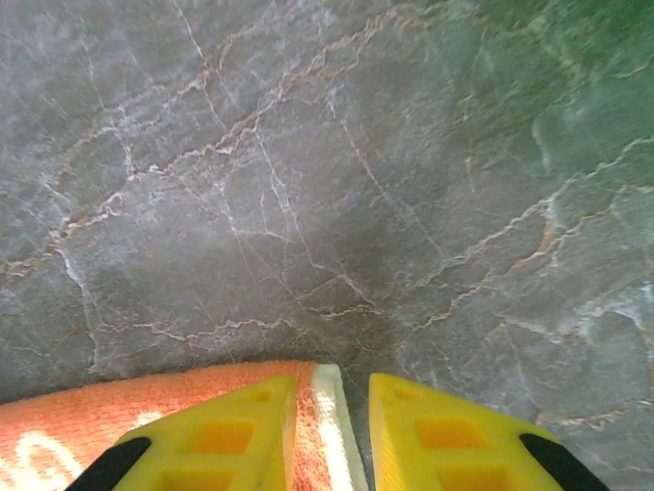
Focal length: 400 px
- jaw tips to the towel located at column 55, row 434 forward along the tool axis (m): 0.011
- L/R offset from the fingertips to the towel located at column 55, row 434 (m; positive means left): 0.081
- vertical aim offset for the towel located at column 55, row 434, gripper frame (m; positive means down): 0.029
